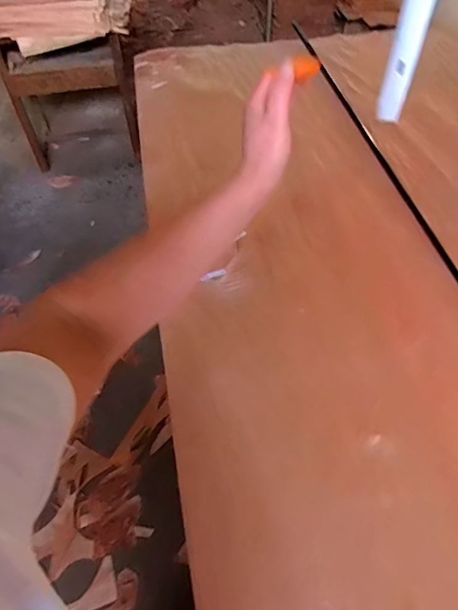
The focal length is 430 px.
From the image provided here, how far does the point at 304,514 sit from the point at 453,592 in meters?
0.21

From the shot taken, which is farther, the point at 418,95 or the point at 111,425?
the point at 111,425

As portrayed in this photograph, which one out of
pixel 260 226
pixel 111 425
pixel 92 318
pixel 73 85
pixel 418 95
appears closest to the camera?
pixel 92 318

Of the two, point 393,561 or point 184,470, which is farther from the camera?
point 184,470

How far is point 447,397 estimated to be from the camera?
2.374 ft

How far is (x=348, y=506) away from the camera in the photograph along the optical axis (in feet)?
2.14

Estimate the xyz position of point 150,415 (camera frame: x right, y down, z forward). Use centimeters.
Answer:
(-26.6, 37.3, 154.2)

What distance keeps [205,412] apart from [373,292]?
39.3 cm

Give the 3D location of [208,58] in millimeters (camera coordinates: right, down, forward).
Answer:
(-72, -894, 1511)

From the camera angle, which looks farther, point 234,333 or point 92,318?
point 234,333

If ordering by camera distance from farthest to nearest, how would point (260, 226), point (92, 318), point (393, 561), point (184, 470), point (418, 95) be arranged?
point (418, 95) > point (260, 226) > point (184, 470) > point (393, 561) > point (92, 318)

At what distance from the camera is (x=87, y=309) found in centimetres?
36.2

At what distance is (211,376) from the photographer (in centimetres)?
78.6

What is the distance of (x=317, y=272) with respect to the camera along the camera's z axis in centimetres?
87.7

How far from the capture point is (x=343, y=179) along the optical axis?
1.01 m

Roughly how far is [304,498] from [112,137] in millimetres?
2527

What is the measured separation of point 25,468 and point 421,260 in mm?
842

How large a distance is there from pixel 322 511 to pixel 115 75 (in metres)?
2.15

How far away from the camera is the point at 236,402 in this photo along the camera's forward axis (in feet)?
2.50

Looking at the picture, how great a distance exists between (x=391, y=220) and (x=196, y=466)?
0.66 meters

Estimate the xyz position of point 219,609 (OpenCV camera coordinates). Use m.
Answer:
(-0.011, 0.393, 0.598)

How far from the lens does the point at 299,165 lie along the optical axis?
1.01 m

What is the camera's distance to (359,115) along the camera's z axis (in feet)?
4.03
